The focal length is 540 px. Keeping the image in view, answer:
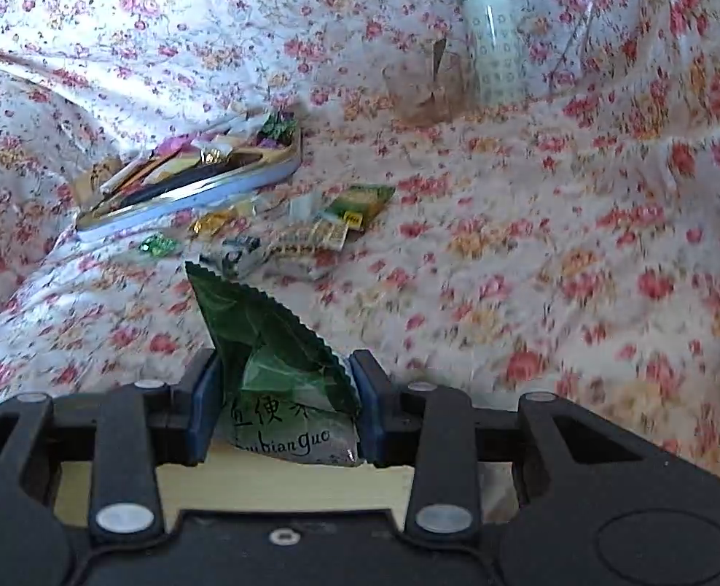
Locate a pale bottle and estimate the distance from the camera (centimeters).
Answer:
(493, 43), 58.0 centimeters

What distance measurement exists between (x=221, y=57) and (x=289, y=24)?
109mm

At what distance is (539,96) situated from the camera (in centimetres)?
63.0

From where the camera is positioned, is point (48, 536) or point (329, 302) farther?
point (329, 302)

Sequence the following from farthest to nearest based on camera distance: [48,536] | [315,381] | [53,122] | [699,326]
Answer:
[53,122] > [699,326] > [315,381] > [48,536]

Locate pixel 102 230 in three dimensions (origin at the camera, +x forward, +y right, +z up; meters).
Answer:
(0.606, -0.311, 0.071)

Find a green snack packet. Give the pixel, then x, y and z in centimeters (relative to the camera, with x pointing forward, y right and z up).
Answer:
[267,335], at (13.2, -2.2, -1.1)

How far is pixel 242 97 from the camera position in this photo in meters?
0.733

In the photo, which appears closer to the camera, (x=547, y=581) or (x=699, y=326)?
(x=547, y=581)

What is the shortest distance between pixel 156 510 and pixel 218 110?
30.59 inches

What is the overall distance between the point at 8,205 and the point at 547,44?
719mm

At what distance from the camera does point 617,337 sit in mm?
314

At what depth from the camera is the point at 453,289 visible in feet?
1.279

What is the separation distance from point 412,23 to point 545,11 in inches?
6.96

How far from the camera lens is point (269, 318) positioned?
0.134 meters

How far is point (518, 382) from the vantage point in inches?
12.17

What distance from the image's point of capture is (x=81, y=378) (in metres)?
0.406

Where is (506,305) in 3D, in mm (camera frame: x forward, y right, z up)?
(361, 100, -10)

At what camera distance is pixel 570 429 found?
0.084 m
